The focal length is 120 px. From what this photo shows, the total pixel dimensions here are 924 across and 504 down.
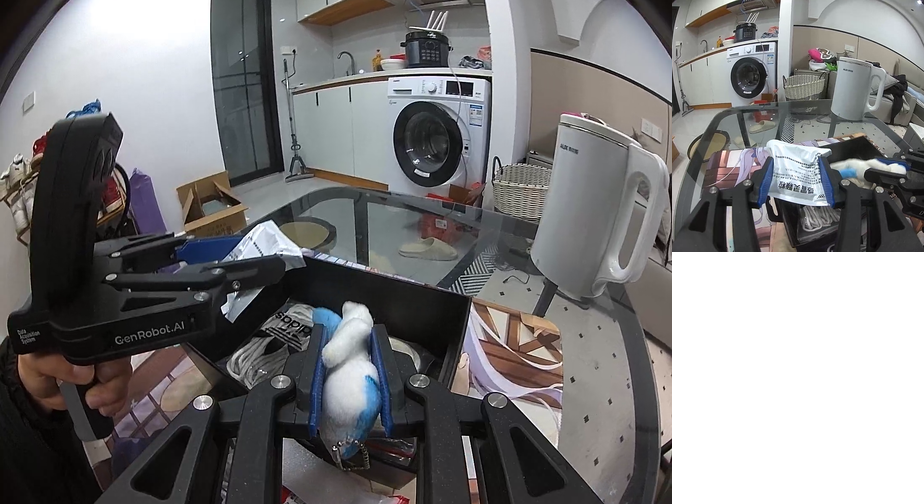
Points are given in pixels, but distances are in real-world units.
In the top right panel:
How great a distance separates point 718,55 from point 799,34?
1188 mm

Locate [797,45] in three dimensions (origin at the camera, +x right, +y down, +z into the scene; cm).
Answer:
(-0.5, -120.8, 150.1)

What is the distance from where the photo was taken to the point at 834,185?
0.245 ft

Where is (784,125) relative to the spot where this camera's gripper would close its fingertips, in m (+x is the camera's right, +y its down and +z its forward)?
(-0.041, -0.041, 0.249)

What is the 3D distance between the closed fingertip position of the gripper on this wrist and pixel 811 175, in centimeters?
2.5

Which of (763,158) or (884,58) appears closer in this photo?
(763,158)

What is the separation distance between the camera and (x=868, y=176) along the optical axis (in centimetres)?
11.3

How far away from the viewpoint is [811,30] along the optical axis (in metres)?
1.367

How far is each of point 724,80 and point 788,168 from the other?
1668 mm

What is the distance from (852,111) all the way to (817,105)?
0.550ft

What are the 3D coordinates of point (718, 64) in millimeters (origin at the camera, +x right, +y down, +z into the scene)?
(-1048, -826, 1159)

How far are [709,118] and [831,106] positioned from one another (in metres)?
1.588

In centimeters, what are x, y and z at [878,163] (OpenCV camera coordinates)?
(9.6, 4.3, 11.4)

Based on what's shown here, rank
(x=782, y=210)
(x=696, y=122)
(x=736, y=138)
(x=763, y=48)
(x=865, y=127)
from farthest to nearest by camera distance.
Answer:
1. (x=696, y=122)
2. (x=763, y=48)
3. (x=865, y=127)
4. (x=736, y=138)
5. (x=782, y=210)

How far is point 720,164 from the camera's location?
21.3 centimetres

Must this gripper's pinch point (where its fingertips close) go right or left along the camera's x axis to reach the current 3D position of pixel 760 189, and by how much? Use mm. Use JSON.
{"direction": "left", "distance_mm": 25}

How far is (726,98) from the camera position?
1432mm

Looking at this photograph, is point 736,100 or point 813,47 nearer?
point 736,100

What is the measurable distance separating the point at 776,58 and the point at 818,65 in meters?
0.538

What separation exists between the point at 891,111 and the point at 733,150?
1667 millimetres

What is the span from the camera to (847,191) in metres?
0.066

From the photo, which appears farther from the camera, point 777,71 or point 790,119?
point 777,71

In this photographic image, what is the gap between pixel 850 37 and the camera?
1.370 meters

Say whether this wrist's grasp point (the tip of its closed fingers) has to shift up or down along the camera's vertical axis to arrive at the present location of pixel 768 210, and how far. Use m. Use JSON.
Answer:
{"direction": "down", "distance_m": 0.052}

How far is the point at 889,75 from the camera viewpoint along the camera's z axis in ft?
3.453

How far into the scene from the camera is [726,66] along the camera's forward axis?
1.144m

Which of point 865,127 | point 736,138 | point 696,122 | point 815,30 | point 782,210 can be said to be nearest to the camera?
point 782,210
